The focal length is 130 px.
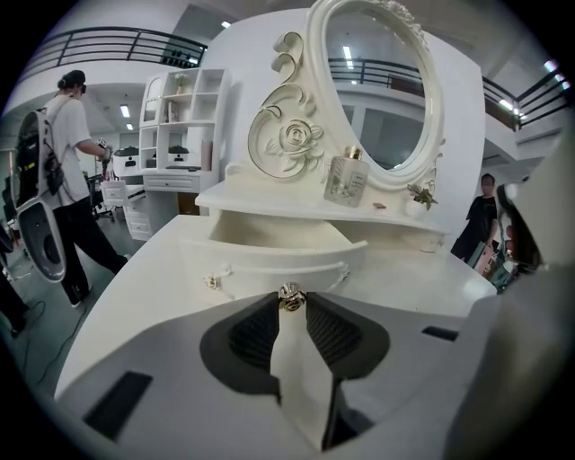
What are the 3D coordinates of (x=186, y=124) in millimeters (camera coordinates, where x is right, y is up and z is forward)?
(-1128, 1146, 1055)

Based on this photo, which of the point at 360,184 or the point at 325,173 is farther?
the point at 325,173

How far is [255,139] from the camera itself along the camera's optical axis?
213 mm

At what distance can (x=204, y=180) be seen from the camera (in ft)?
3.618

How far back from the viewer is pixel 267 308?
8.8 cm

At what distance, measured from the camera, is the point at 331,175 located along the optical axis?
0.692 ft

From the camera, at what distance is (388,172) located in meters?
0.302

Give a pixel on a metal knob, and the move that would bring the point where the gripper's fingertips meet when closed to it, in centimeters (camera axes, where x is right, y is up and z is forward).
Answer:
[290, 296], offset (-0.7, -0.2, -0.6)

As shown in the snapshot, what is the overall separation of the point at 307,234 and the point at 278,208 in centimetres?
5.9

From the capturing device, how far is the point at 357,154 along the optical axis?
0.192m

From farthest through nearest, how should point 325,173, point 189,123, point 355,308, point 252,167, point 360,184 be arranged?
point 189,123
point 325,173
point 252,167
point 360,184
point 355,308

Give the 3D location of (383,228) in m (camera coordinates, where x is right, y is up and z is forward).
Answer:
(0.256, -0.001, 0.325)

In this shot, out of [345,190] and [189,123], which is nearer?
[345,190]

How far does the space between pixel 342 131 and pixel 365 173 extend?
115 mm

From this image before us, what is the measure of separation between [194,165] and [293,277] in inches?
72.74

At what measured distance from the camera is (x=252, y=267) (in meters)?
0.105

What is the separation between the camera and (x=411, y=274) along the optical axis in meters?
0.219

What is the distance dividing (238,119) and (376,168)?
1.619m

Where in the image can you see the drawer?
[278, 248]
